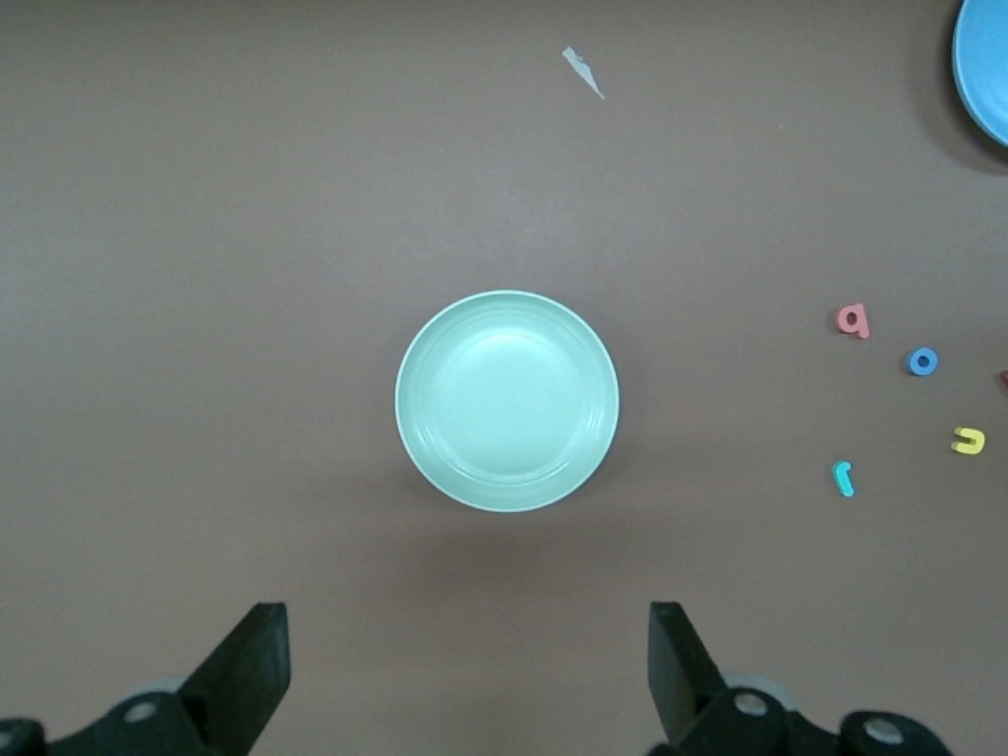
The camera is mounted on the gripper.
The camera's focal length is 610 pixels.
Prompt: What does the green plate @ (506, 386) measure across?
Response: Approx. 19.6 centimetres

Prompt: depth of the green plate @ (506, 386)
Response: Approx. 55.5 centimetres

